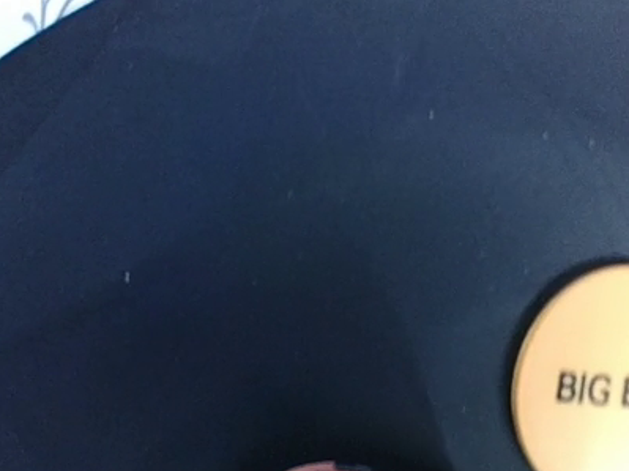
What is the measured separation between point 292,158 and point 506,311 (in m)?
0.05

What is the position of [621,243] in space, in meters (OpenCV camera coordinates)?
(0.060, 0.001, 0.093)

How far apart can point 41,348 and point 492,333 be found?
3.73 inches

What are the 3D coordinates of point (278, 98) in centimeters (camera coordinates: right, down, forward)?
(-0.7, -2.8, 10.7)

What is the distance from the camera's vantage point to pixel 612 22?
0.10 meters

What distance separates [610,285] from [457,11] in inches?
2.52

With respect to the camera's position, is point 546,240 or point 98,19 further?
point 98,19

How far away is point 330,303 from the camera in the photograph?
10.0 centimetres

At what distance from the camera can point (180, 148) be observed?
10.9 centimetres

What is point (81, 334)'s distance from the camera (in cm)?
10.6

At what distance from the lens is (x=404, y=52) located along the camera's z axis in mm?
105

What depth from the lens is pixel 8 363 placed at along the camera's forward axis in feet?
0.35

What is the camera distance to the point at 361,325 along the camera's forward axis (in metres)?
0.10

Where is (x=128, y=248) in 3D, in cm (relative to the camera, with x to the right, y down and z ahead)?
(-3.9, 0.2, 10.7)

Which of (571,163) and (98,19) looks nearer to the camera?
(571,163)

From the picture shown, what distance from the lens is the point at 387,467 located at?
94 mm

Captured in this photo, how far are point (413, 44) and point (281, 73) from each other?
28 millimetres

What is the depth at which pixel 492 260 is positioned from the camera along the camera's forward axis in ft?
0.32
